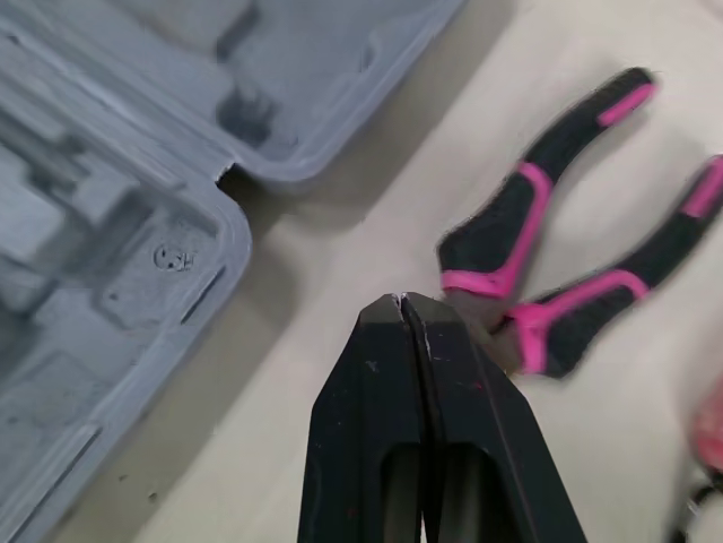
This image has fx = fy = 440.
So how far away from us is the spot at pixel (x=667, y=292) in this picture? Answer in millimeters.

Depth: 136 mm.

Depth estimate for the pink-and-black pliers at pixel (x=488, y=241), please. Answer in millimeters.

The camera is 121 mm from the pink-and-black pliers at pixel (x=488, y=241).

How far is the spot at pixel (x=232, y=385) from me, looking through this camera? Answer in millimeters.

114 mm, roughly.

